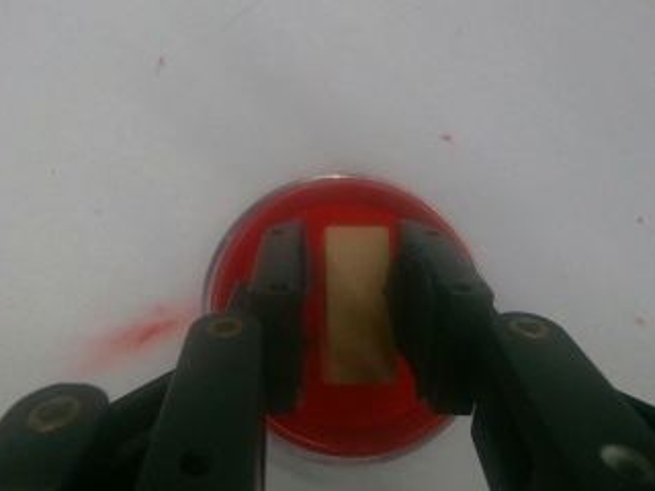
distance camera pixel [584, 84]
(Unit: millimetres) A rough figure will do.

around 170 millimeters

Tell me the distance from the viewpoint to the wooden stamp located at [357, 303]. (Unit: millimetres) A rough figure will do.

around 93 millimeters

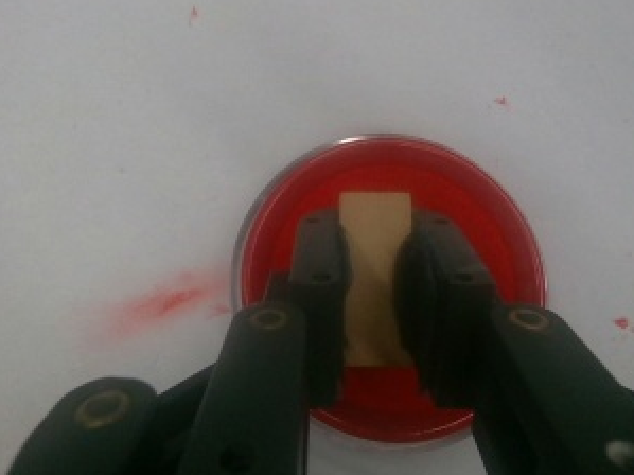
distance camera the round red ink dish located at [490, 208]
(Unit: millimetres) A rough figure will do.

around 120 millimeters

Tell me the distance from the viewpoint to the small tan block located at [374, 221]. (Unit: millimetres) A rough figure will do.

around 96 millimeters

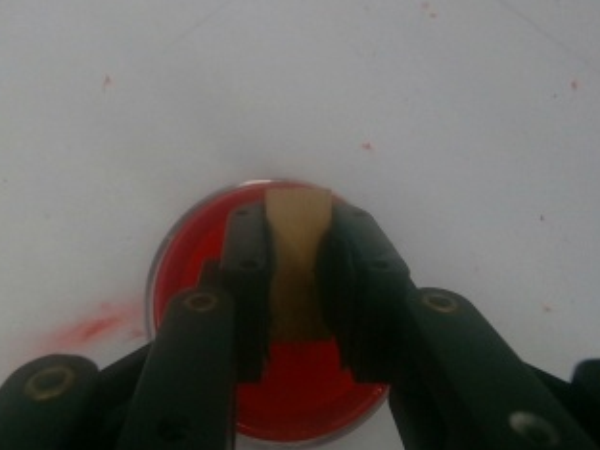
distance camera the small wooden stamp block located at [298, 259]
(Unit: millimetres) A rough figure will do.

around 94 millimeters

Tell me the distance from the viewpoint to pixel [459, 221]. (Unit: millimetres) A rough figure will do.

around 163 millimeters

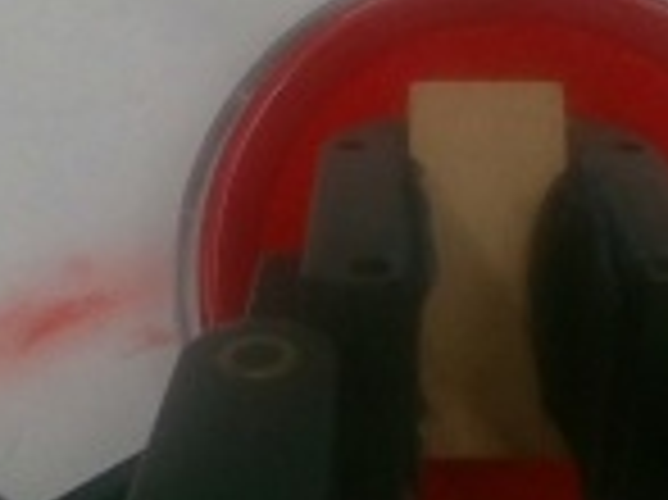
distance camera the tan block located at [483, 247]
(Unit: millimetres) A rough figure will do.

around 93 millimeters

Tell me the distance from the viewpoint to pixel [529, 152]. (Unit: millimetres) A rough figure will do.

around 93 millimeters

